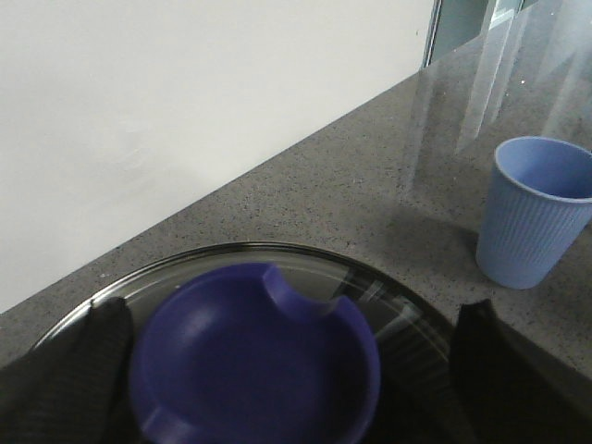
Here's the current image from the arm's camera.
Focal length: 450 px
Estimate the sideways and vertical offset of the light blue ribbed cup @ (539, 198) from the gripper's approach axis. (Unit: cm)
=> It's 17.1 centimetres to the right and 3.6 centimetres down.
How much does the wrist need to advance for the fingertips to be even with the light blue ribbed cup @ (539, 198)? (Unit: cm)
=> 19.9 centimetres.
